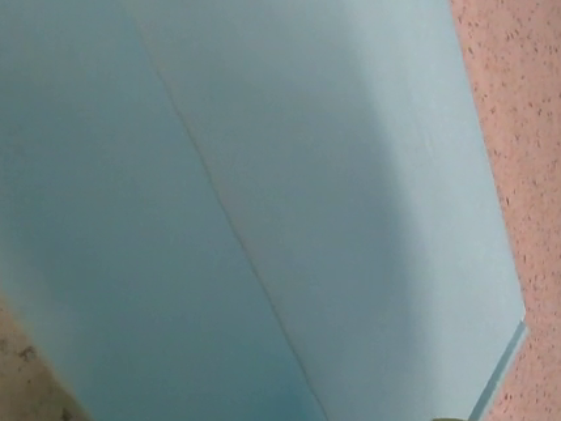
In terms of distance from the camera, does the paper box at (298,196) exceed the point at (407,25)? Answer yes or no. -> No
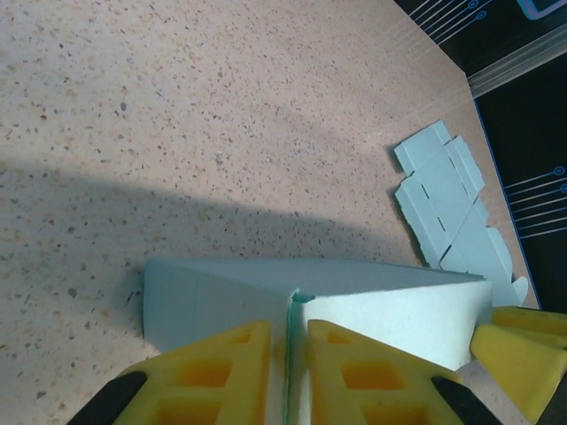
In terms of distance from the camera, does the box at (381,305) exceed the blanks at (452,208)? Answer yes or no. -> No
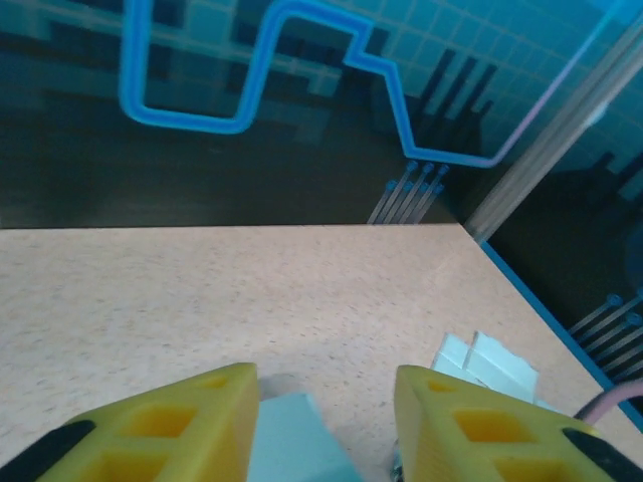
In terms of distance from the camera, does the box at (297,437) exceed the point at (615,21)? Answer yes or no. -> No
